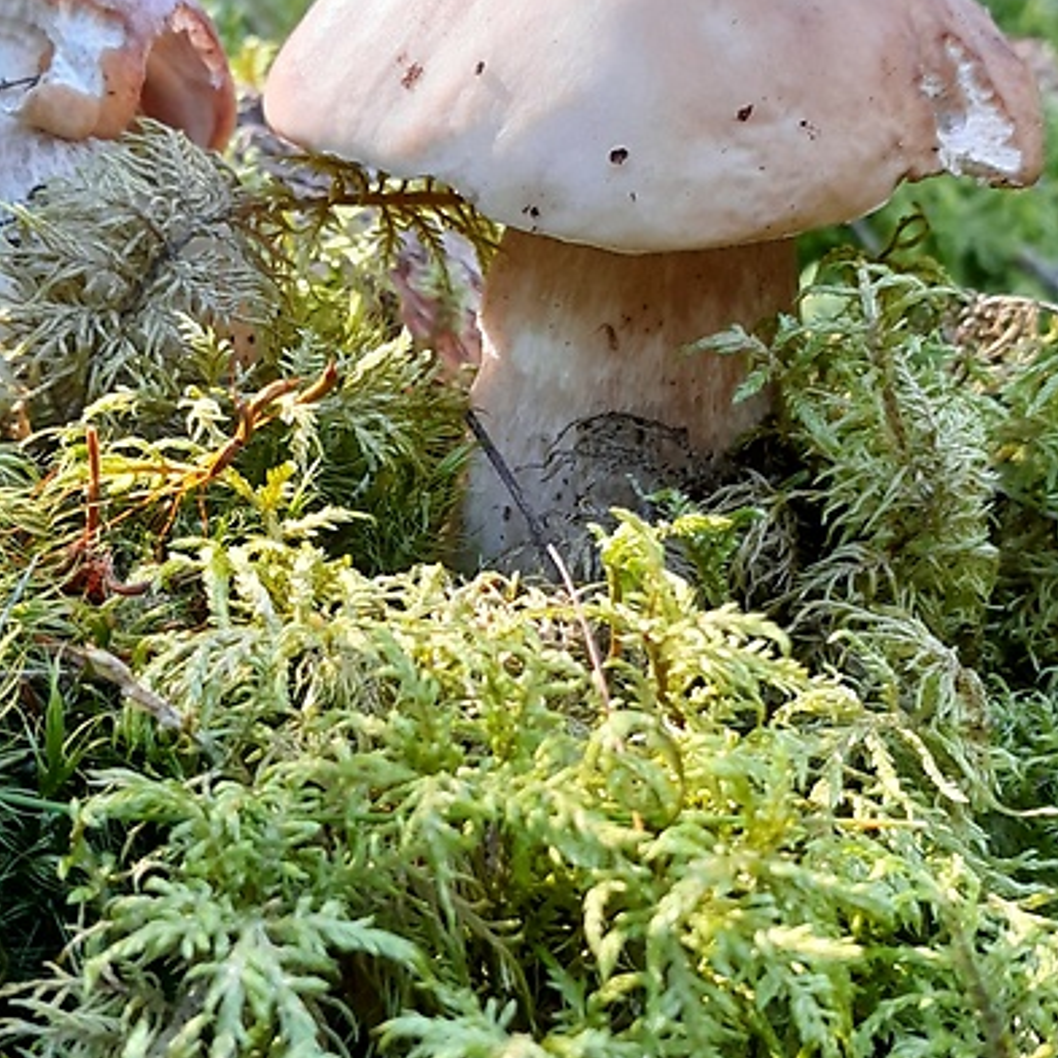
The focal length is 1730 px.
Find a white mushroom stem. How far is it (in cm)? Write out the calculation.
Pixel: (607, 372)
Opposite edges: (461, 523), (792, 240)
Apparent size = √((792 − 461)² + (523 − 240)²) = 435 px
Real size ≈ 6.5 cm
Depth = focal length × real size / apparent size = 1730 × 6.5 / 435 = 25.9 cm
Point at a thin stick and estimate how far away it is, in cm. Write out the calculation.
Pixel: (547, 550)
Opposite edges: (475, 410), (612, 714)
Apparent size = √((612 − 475)² + (714 − 410)²) = 333 px
Real size ≈ 5.0 cm
Depth = focal length × real size / apparent size = 1730 × 5.0 / 333 = 26.0 cm
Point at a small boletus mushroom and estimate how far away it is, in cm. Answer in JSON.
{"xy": [642, 138], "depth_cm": 21.4}
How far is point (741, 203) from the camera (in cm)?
21.5
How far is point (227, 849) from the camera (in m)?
0.19
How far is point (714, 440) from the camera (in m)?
0.26
